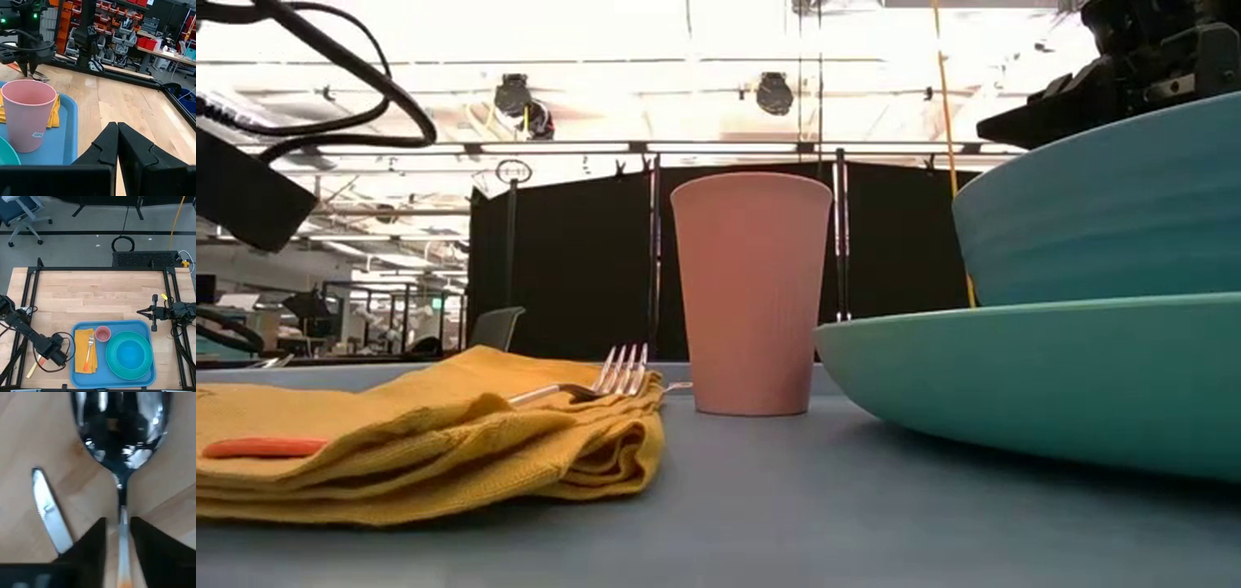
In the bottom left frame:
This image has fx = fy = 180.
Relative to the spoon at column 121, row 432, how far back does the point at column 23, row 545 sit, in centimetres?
4.7 cm
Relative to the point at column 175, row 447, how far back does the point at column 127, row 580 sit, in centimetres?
3.8 cm
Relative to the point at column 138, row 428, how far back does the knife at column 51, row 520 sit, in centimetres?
3.4 cm
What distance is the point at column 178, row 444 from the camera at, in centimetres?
7.4 cm
